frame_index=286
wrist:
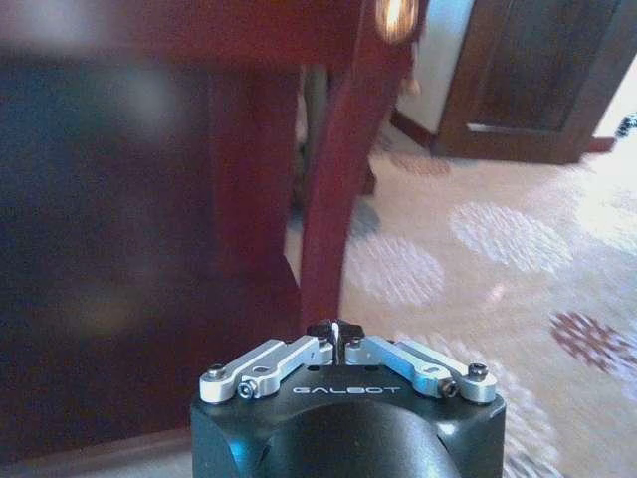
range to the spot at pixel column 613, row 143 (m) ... 2.4
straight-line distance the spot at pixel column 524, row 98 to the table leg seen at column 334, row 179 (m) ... 1.8
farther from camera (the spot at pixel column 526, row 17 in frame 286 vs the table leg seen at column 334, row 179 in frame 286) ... spot at pixel column 526, row 17 in frame 286
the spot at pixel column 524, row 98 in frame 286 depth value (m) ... 1.9
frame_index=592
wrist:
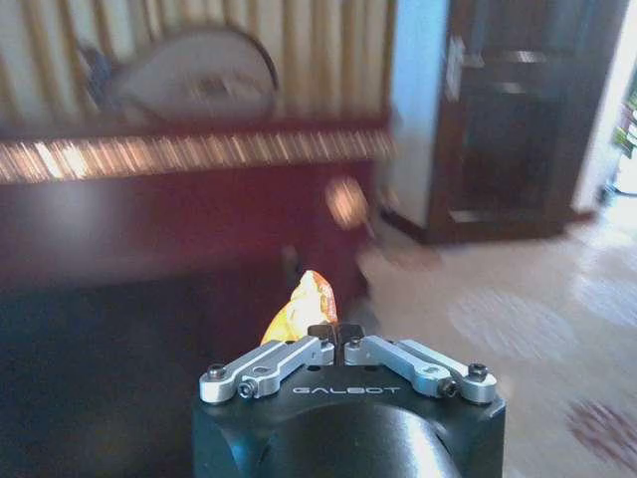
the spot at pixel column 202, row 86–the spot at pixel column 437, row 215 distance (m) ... 1.3
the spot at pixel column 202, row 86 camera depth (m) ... 1.5
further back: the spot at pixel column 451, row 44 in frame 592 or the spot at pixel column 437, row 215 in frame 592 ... spot at pixel column 437, row 215 in frame 592
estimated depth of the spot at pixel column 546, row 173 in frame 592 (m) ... 2.0
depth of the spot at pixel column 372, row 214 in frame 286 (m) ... 1.5
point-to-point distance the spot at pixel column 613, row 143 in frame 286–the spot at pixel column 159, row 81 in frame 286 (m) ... 2.8
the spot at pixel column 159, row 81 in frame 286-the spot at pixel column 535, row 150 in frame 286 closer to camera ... spot at pixel column 159, row 81 in frame 286
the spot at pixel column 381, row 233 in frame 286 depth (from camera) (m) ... 1.4
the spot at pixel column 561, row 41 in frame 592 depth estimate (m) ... 1.7
